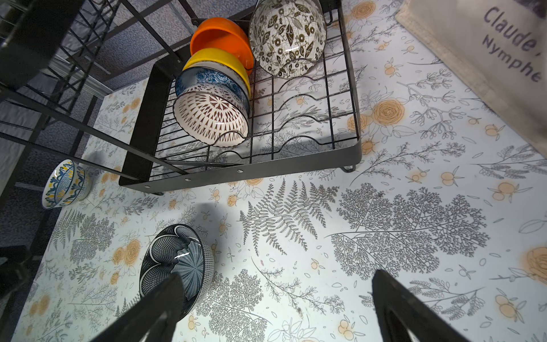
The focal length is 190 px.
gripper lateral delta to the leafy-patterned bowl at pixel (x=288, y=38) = Right 1.8 centimetres.
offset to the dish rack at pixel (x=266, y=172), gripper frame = Left 1.5 centimetres / down 3.0 centimetres / forward 17.3 centimetres.
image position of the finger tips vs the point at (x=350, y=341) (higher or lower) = Higher.
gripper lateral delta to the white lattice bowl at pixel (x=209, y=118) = Left 12.3 centimetres.
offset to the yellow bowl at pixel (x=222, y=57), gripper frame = Left 8.4 centimetres / up 10.3 centimetres / forward 26.7 centimetres.
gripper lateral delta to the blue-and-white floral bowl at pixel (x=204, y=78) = Left 10.3 centimetres.
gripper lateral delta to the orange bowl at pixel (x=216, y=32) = Left 10.5 centimetres.
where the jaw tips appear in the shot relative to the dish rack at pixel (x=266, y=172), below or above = Below.
